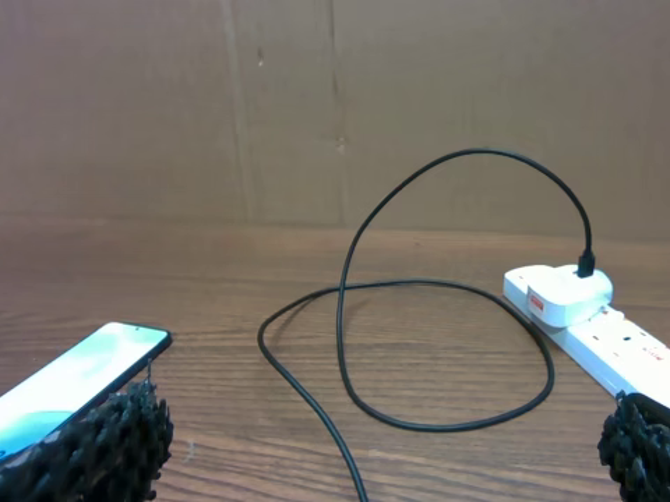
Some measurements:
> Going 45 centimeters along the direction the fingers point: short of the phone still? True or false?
false
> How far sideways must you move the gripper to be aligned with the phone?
My estimate is 26.1 centimeters left.
